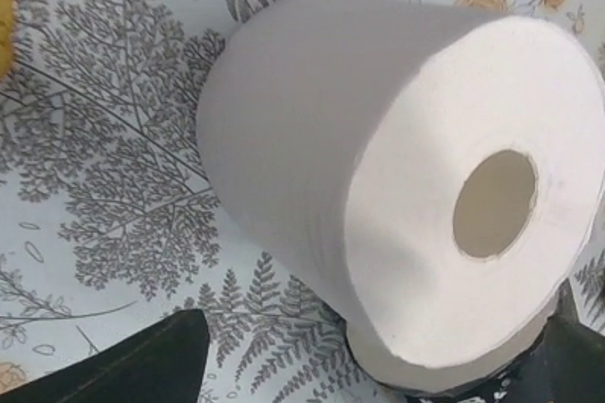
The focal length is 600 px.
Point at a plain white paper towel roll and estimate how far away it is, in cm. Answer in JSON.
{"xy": [412, 152], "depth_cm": 15.1}
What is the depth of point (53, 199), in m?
0.200
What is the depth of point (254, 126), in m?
0.180
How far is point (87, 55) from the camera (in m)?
0.189
